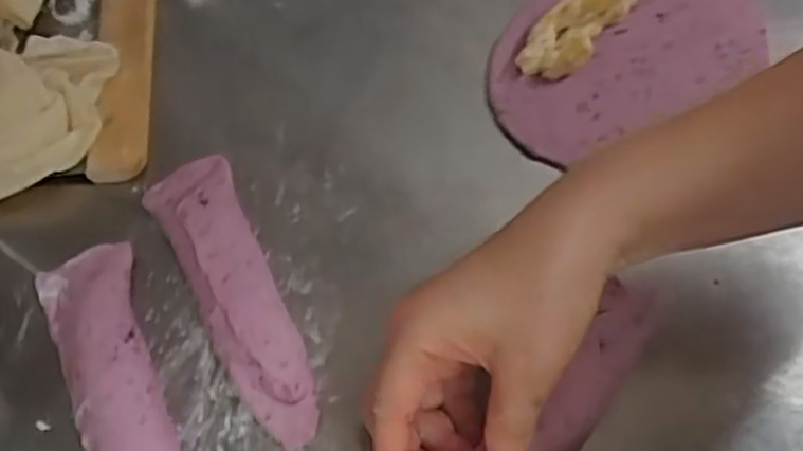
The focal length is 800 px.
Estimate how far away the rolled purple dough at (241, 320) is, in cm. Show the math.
Edge pixels: (177, 169), (309, 442)
True size ≈ 14.9 cm
Apparent size = sqrt((309 - 177)^2 + (442 - 169)^2) = 303 px
Distance = focal length * true size / apparent size = 800 * 14.9 / 303 = 39.3 cm
